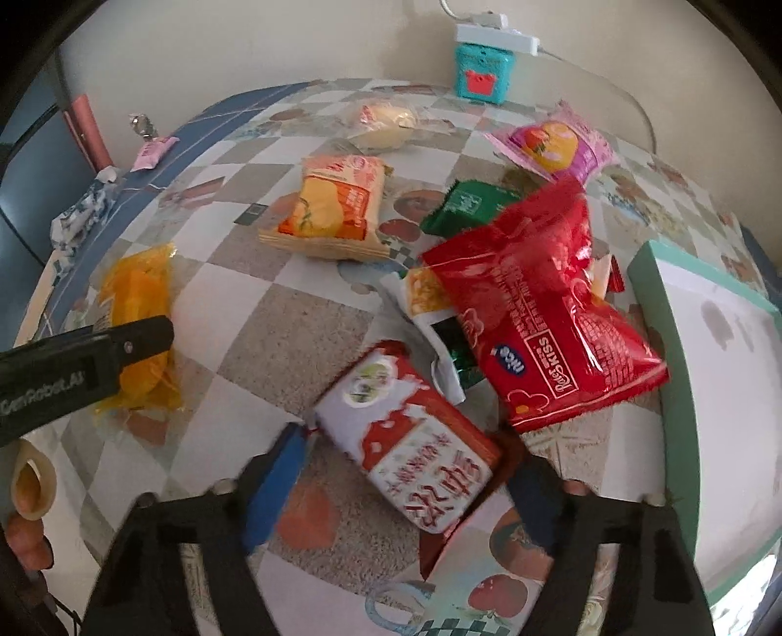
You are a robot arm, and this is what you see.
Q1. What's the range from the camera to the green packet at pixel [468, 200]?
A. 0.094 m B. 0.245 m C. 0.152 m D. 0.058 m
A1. C

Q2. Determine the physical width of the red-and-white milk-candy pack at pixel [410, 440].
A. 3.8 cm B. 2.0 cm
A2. A

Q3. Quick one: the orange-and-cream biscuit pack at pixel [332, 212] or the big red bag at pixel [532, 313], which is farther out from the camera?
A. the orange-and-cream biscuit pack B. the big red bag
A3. A

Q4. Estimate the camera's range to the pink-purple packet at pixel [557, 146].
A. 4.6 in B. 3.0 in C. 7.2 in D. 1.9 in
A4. A

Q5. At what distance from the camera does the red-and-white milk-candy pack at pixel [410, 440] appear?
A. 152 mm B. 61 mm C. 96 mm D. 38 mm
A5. C

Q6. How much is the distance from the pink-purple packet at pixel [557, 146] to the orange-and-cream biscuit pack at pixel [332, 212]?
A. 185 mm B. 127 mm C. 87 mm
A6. B

